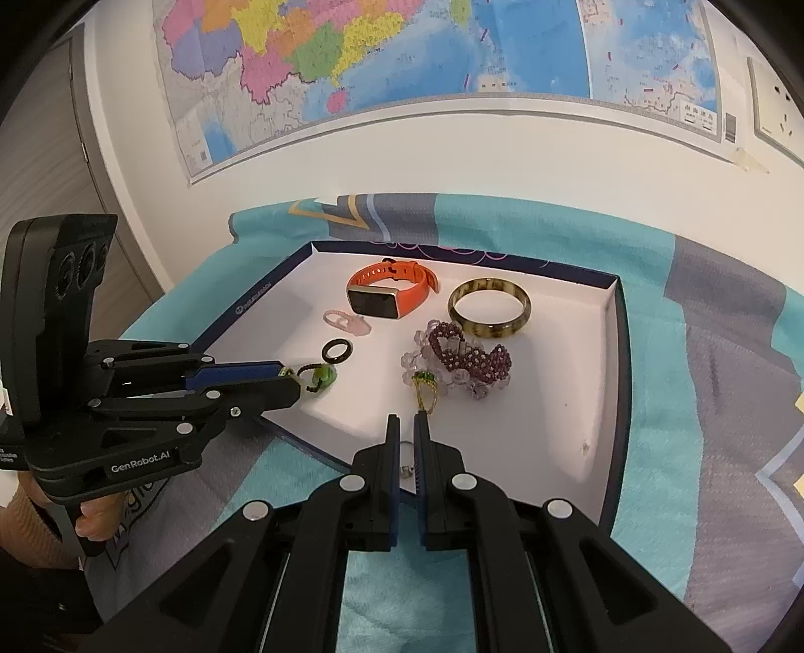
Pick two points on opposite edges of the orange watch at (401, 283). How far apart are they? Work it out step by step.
Actual span ≈ 6.9 cm
Edges: (351, 307), (430, 270)
Apparent span = √((430 - 351)² + (307 - 270)²) = 87 px
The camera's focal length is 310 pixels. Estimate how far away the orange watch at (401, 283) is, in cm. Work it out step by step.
Depth = focal length · actual span / apparent span = 310 · 6.9 / 87 = 24.6 cm
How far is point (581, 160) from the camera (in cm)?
21.0
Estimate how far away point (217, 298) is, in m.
0.334
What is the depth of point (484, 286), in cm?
23.9
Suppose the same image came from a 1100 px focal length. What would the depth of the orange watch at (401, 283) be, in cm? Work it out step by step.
Depth = focal length · actual span / apparent span = 1100 · 6.9 / 87 = 87.2 cm
